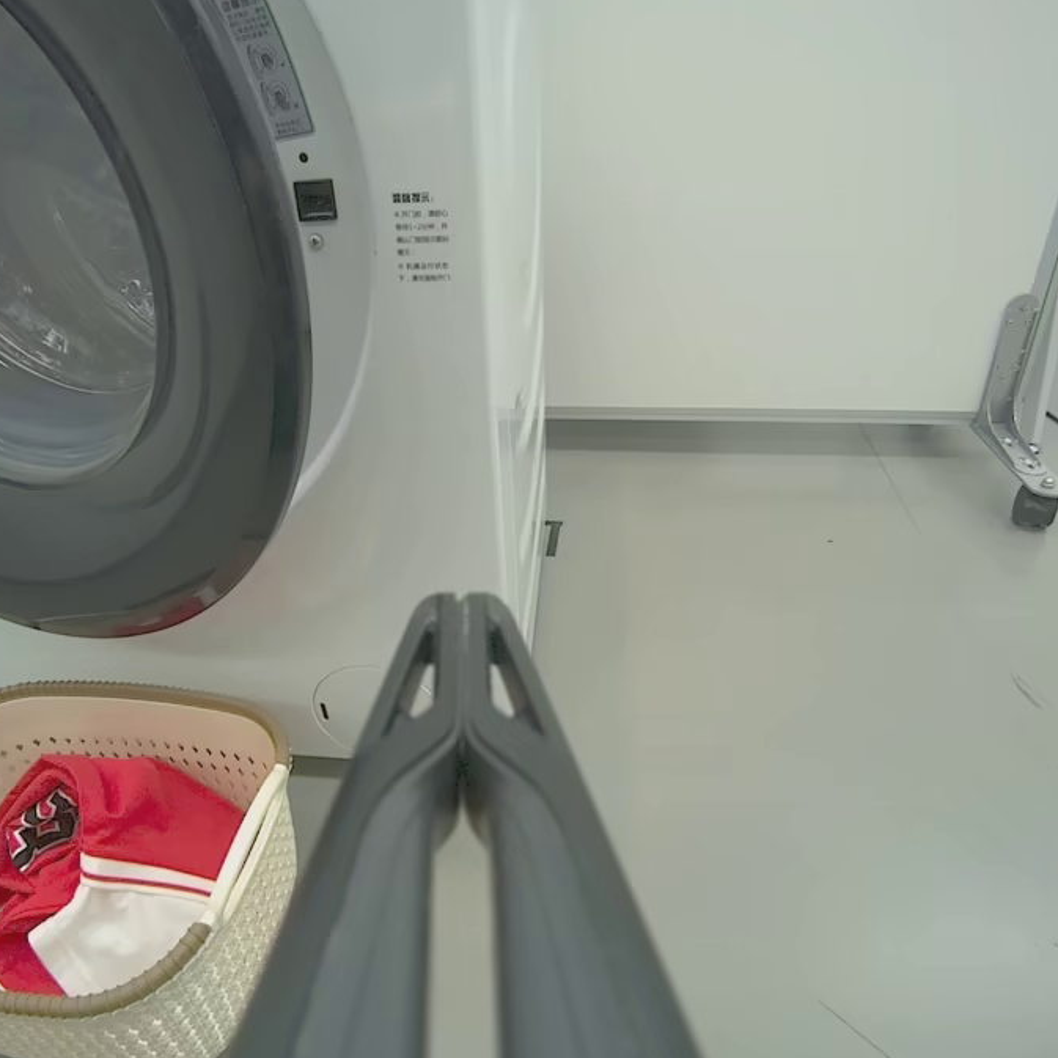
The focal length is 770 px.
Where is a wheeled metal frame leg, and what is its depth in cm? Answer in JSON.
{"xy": [1035, 505], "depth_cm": 90.4}
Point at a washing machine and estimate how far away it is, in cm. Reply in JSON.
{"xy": [85, 235], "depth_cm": 46.3}
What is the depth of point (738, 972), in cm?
52.9
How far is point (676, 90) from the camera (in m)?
0.866
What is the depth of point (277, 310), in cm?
38.0
